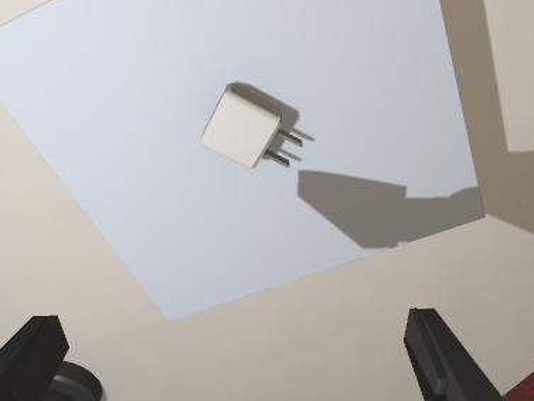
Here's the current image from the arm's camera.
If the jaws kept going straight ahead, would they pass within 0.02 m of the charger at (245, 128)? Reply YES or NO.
YES
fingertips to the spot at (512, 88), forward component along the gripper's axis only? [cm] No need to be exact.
22 cm
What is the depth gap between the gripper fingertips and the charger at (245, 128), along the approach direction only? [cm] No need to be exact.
11 cm
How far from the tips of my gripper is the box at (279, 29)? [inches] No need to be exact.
5 in
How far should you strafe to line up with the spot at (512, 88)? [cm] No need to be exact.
18 cm to the right
